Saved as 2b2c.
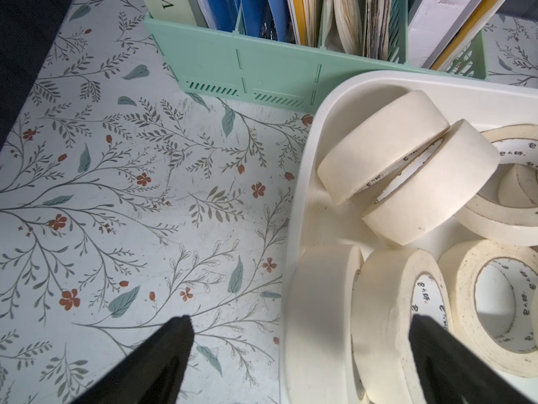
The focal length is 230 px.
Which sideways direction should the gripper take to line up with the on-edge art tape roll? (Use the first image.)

Right.

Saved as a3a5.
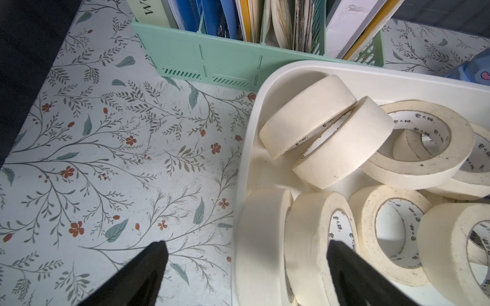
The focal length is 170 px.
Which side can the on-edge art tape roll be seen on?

Right.

